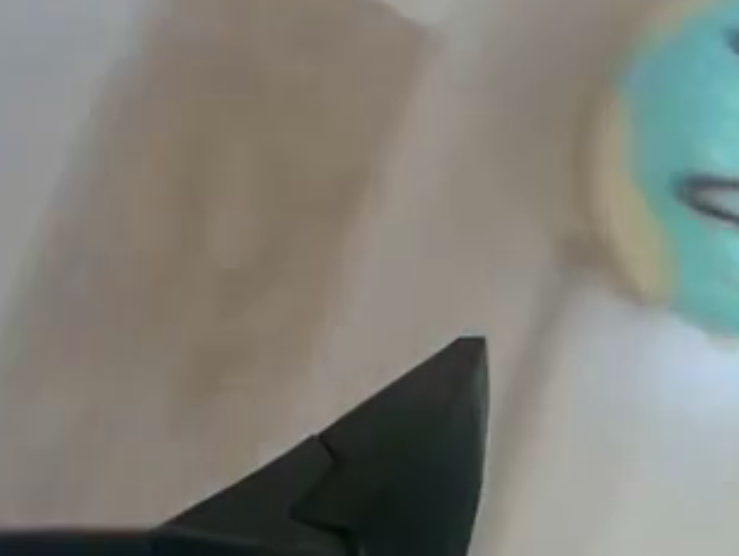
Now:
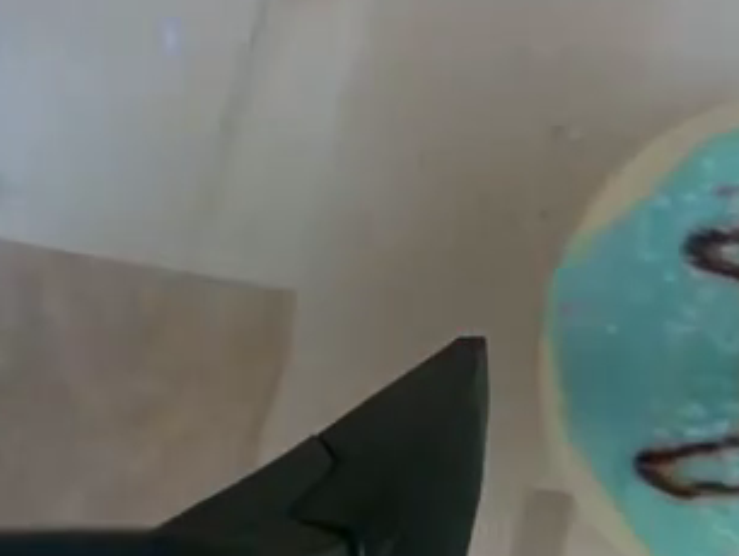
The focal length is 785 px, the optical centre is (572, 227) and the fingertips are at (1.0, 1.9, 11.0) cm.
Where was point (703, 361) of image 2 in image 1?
[733, 123]
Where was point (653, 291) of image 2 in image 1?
[711, 62]
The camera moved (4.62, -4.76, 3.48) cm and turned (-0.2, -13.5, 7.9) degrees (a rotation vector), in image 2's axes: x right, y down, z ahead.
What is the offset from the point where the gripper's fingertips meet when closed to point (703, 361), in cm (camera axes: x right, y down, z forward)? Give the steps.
In image 1: (733, 123)
Lens distortion: small
Without the rotation = (733, 123) rotated by (0.2, 13.5, -7.9) degrees = (921, 76)
Shift in y = 76 - 361 = -285 px
Pixels from centre = 76 - 227 = -151 px
Depth = (focal length * move down - pixels from centre * move ahead) / shift = (785 * (-4.76) - (-151) * 3.48) / (-285) = (-3736.6 - (-525.48)) / (-285) = -3211.12 / (-285) = 11.3 cm
Right of the camera = (x - centre x) * depth / focal length = (703 - 572) * 11.3 / 785 = 1.9 cm
Down from the camera = (y - centre y) * depth / focal length = (361 - 227) * 11.3 / 785 = 1.9 cm
Offset = (right, down, depth) - fingertips = (1.9, 1.9, 11.3) - (1.0, 1.9, 11.0) = (0.9, 0.0, 0.3) cm
Would closing now pinch that exact spot? yes
